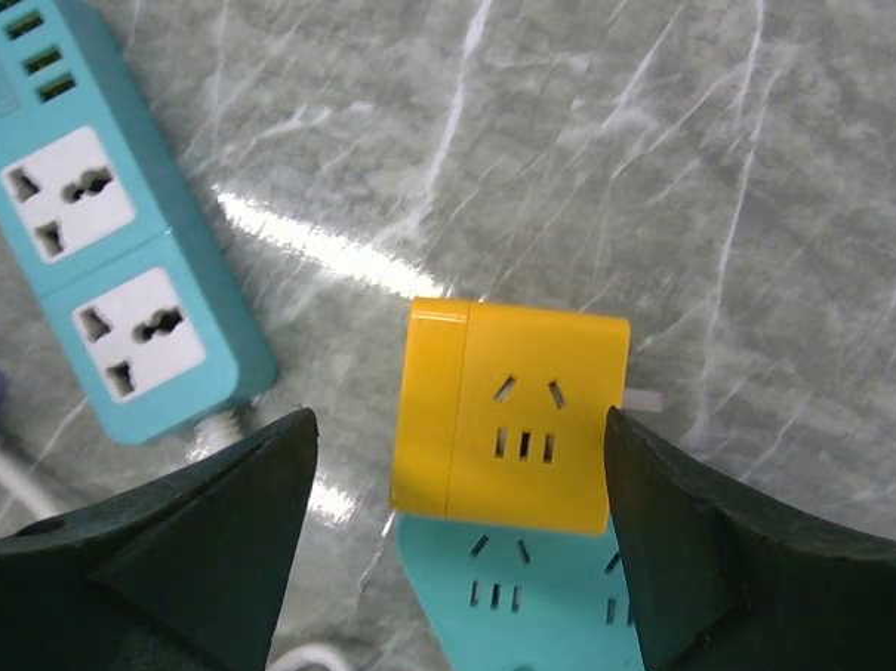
Along the horizontal axis, is the gripper to the left of the yellow adapter cube at x=511, y=388? Return JSON.
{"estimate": true}
Which way in the frame, right or left, does the teal power strip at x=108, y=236 need to be nudged to align with the gripper? Return JSON.
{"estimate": "right"}
